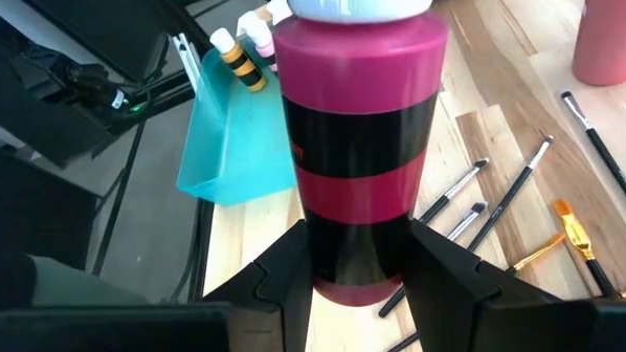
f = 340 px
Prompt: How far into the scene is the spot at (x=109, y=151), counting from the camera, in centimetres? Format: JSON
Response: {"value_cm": 247.4}

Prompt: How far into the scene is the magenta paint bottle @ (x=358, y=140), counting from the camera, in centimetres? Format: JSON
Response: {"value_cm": 6.4}

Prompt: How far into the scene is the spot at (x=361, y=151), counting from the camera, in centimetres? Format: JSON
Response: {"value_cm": 6.6}

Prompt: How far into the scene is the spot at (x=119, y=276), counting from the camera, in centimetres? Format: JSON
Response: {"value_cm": 177.3}

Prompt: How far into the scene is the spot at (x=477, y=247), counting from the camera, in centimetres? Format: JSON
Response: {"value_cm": 28.4}

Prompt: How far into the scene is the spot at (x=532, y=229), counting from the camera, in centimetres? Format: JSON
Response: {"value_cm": 27.0}

